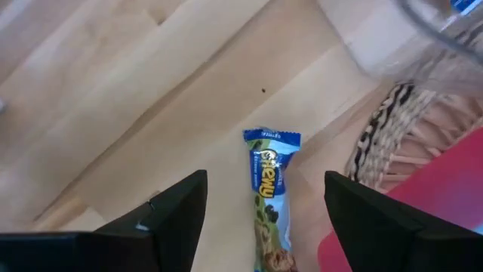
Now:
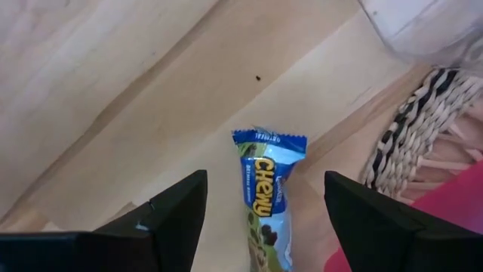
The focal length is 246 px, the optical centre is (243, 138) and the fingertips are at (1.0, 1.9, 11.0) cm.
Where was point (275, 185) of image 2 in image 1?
[277, 170]
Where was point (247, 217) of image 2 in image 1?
[254, 201]
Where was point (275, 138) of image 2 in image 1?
[277, 135]
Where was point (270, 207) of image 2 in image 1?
[273, 189]
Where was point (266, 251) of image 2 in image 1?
[270, 228]
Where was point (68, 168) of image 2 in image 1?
[109, 161]
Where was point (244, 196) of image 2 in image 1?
[251, 182]
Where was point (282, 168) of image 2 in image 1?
[282, 157]
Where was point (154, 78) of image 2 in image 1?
[185, 88]
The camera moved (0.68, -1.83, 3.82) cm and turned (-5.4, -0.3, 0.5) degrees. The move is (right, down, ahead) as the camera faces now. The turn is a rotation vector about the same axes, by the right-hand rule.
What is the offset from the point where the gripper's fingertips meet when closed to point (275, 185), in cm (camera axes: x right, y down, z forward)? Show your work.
In image 1: (277, 170)
Lens distortion: small
Without the rotation = (277, 170) rotated by (5.4, 0.3, -0.5) degrees = (278, 146)
Parallax in y = 146 − 185 = -39 px
Pixels from centre = 146 − 138 = 8 px
Depth = (focal length × move down − pixels from centre × move ahead) / parallax = (246 × (-1.83) − 8 × 3.82) / (-39) = (-450.18 − 30.56) / (-39) = -480.74 / (-39) = 12.3 cm
Right of the camera = (x − centre x) × depth / focal length = (275 − 243) × 12.3 / 246 = 1.6 cm
Down from the camera = (y − centre y) × depth / focal length = (185 − 138) × 12.3 / 246 = 2.4 cm
Offset = (right, down, depth) − fingertips = (1.6, 2.4, 12.3) − (1.0, 1.9, 11.0) = (0.6, 0.5, 1.3) cm
Between the fingers? maybe
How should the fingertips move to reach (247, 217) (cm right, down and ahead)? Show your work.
In image 1: (254, 201)
Lens distortion: small
Without the rotation = (254, 201) rotated by (5.4, 0.3, -0.5) degrees = (256, 177)
Parallax in y = 177 − 217 = -40 px
Pixels from centre = 177 − 138 = 39 px
Depth = (focal length × move down − pixels from centre × move ahead) / parallax = (246 × (-1.83) − 39 × 3.82) / (-40) = (-450.18 − 148.98) / (-40) = -599.16 / (-40) = 15.0 cm
Right of the camera = (x − centre x) × depth / focal length = (247 − 243) × 15.0 / 246 = 0.2 cm
Down from the camera = (y − centre y) × depth / focal length = (217 − 138) × 15.0 / 246 = 4.8 cm
Offset = (right, down, depth) − fingertips = (0.2, 4.8, 15.0) − (1.0, 1.9, 11.0) = (-0.8, 2.9, 4.0) cm
Between the fingers? no
